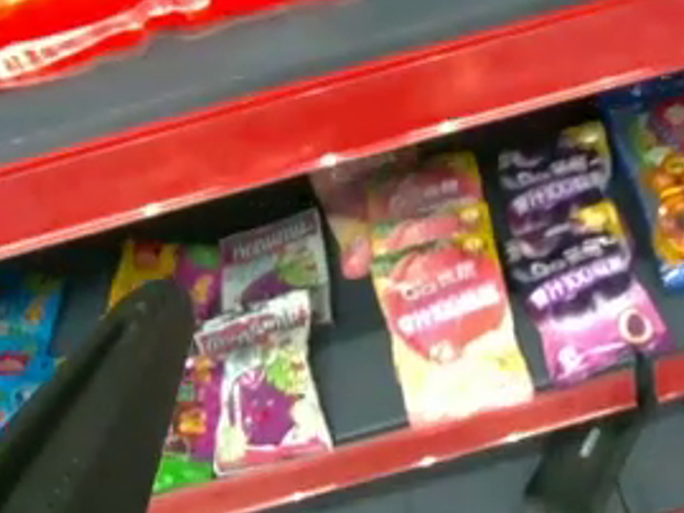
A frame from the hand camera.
farther from viewpoint the spot at pixel <29, 113> vs the candy shelf at pixel <405, 455>: the candy shelf at pixel <405, 455>
the spot at pixel <342, 311> camera distance: 31.3 in
the spot at pixel <31, 285> camera depth: 34.6 in
